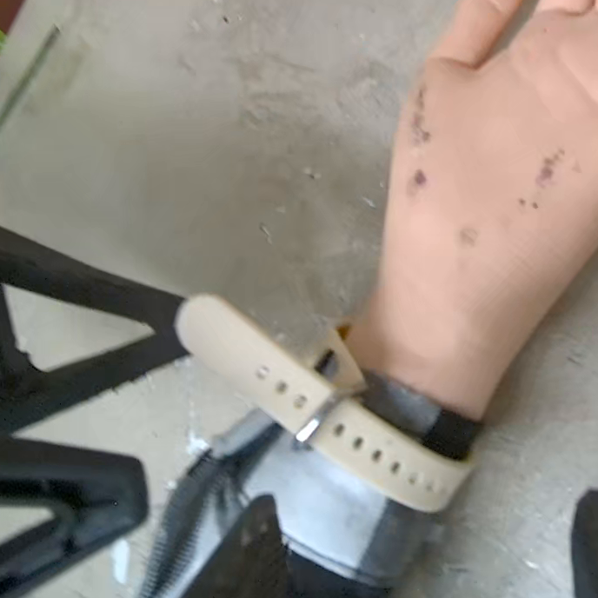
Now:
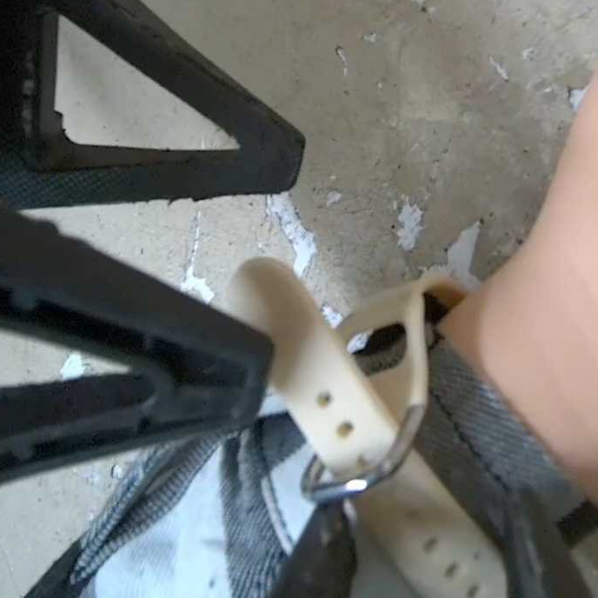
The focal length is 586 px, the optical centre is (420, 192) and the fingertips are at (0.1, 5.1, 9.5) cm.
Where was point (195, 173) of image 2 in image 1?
[124, 361]
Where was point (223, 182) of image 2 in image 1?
[147, 360]
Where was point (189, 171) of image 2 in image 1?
[120, 361]
